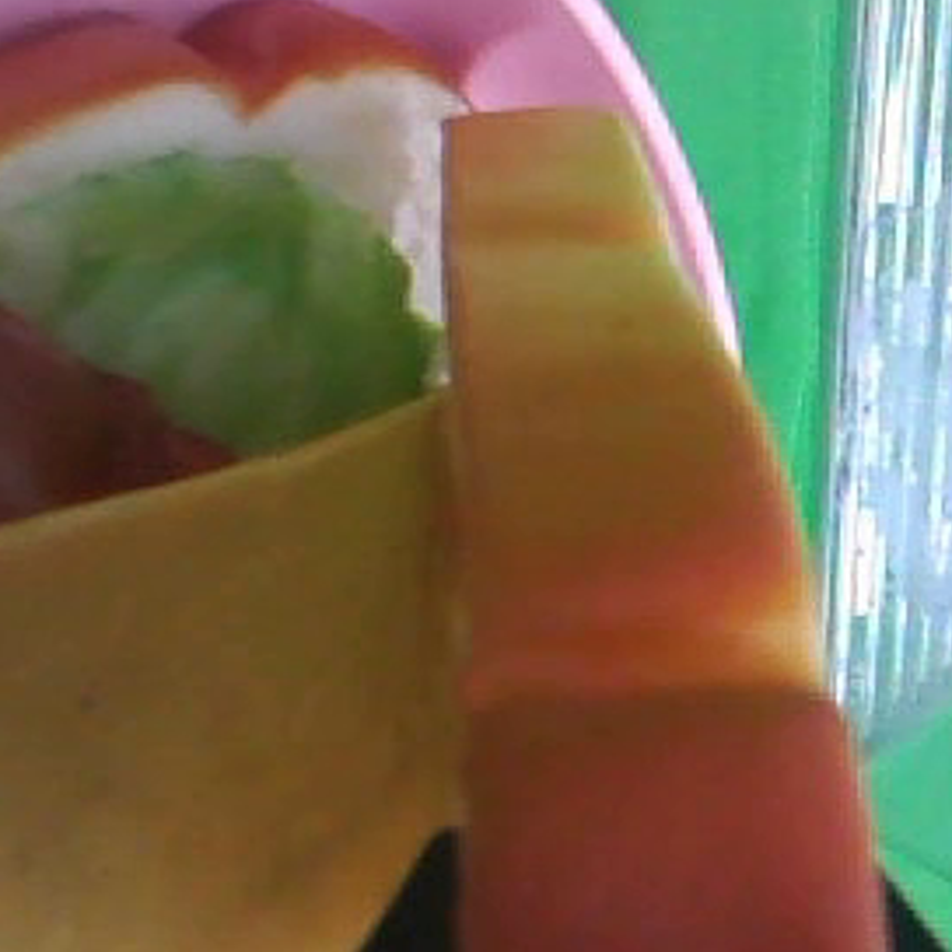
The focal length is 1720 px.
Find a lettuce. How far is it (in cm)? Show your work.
Position in the image: (208, 278)
Endpoints: (121, 371), (256, 159)
Span in the image = √((256 − 121)² + (371 − 159)²) = 251 px
Physical span ≈ 2.4 cm
Depth = focal length × physical span / span in the image = 1720 × 2.4 / 251 = 16.4 cm
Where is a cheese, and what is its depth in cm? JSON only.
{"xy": [75, 785], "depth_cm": 14.6}
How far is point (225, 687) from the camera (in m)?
0.157
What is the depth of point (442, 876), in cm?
10.7
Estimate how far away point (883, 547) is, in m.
0.310
